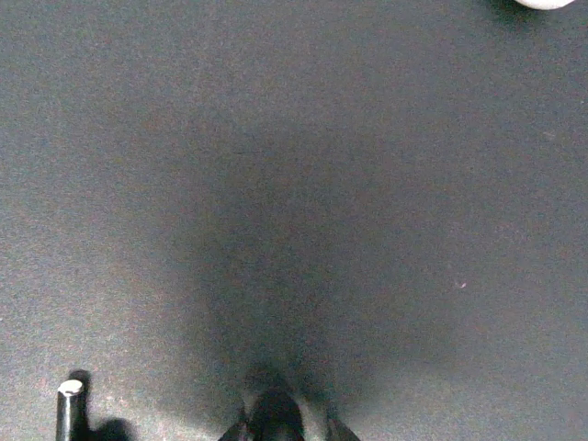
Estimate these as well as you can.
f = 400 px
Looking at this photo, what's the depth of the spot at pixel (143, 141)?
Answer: Maybe 3.9 in.
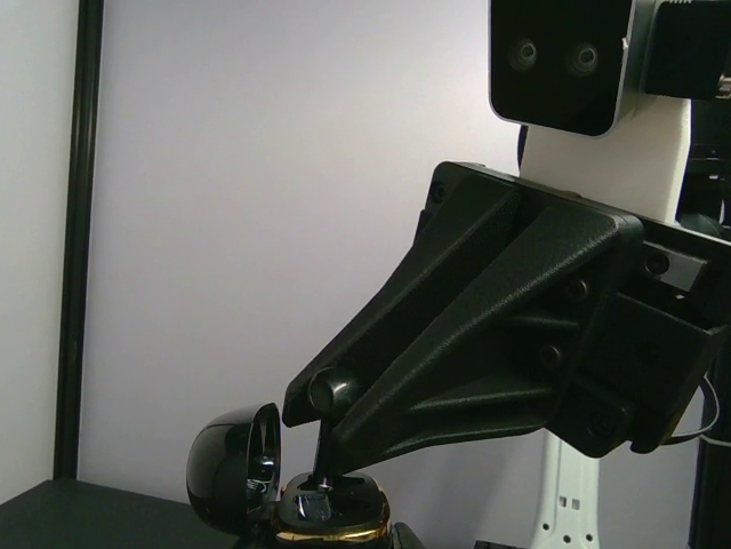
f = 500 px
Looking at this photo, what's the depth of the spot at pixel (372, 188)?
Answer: Maybe 30.8 in.
